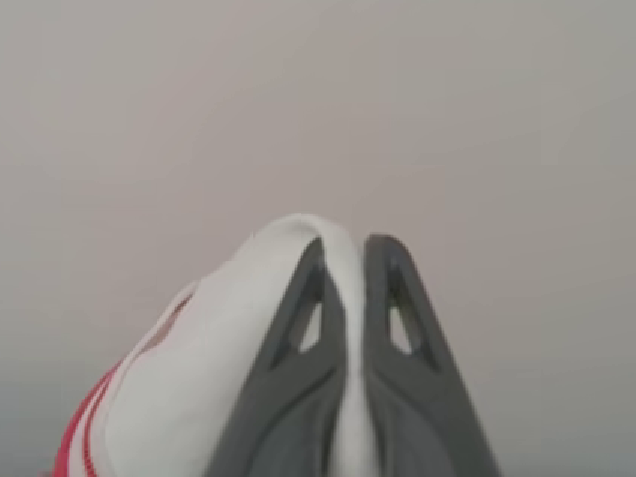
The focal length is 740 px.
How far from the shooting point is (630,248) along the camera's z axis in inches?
16.31

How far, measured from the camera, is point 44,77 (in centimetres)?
46.1

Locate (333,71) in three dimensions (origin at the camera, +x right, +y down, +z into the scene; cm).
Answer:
(0.8, -9.3, 40.6)

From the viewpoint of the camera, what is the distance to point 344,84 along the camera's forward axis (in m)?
0.41

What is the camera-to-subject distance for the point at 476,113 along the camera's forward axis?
1.301ft

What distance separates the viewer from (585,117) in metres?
0.38

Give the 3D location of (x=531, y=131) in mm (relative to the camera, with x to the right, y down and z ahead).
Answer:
(115, -58, 394)

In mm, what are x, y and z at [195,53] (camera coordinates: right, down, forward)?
(-72, -107, 423)

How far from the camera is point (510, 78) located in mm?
381

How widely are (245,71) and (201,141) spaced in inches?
2.26

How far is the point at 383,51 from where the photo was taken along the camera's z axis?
0.39 metres

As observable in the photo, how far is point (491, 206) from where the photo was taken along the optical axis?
42.4cm

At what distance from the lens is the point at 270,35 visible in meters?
0.40
